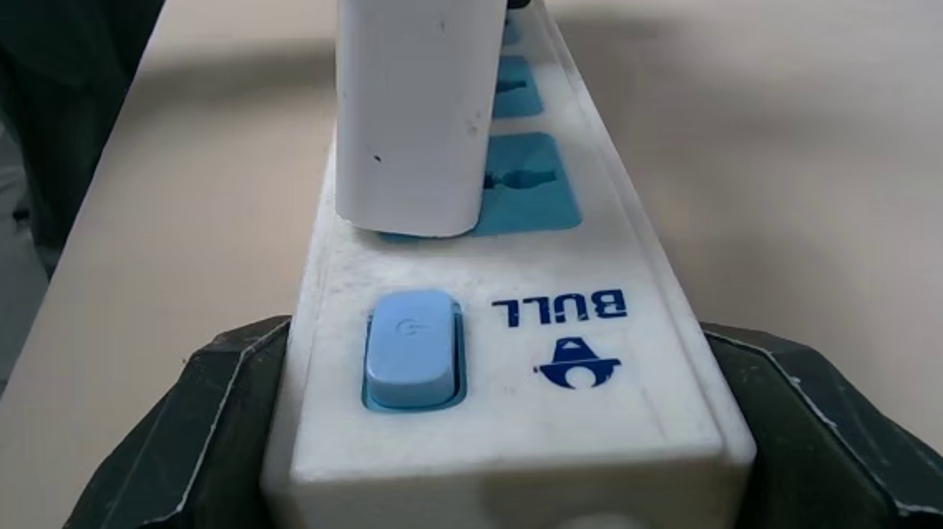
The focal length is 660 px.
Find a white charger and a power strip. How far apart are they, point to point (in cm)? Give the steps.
White charger: pixel (420, 53), depth ≈ 8.6 cm
Power strip: pixel (495, 378), depth ≈ 7.8 cm
Difference across the image ≈ 4.3 cm
Depth difference = 8.6 − 7.8 = 0.8 cm
Straight-line distance = √(difference across the image² + depth difference²) = √(4.3² + 0.8²) = 4.4 cm
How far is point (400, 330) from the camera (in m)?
0.080
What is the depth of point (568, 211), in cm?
10.2
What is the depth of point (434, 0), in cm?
8.2
